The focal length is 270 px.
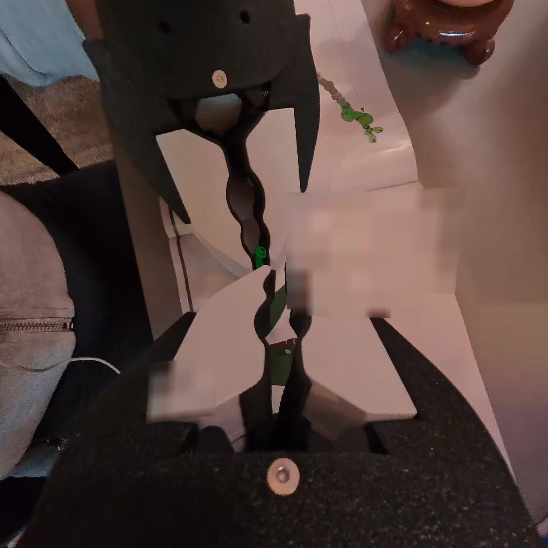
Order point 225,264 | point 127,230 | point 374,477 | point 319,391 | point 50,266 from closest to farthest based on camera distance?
1. point 374,477
2. point 319,391
3. point 225,264
4. point 50,266
5. point 127,230

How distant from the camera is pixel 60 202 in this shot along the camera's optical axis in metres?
0.330

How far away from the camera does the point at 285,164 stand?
14.2 cm

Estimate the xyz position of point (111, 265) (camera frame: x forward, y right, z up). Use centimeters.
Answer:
(30.3, -17.4, 0.8)

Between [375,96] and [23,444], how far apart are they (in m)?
0.386

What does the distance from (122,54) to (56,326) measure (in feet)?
0.677

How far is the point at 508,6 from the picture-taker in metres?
0.177

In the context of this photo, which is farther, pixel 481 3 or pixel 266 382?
pixel 481 3

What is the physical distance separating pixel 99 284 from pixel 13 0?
0.652 feet

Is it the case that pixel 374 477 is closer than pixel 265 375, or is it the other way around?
pixel 374 477

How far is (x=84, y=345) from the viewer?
25.0 centimetres

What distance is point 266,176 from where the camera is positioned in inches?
5.60

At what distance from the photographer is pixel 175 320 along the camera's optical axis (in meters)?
0.181

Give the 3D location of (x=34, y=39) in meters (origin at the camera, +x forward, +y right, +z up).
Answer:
(0.166, -0.134, 0.130)

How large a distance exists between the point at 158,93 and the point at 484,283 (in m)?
0.205

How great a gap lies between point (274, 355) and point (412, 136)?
17.9 cm

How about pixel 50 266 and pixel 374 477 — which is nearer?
pixel 374 477

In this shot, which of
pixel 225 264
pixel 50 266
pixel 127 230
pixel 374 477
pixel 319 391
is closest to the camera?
pixel 374 477

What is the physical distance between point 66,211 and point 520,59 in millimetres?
436

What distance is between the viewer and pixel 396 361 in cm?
7.4

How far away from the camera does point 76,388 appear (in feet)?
0.857

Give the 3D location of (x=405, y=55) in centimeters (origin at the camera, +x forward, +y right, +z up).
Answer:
(20.5, 9.6, 15.9)

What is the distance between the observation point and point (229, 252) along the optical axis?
0.154 meters
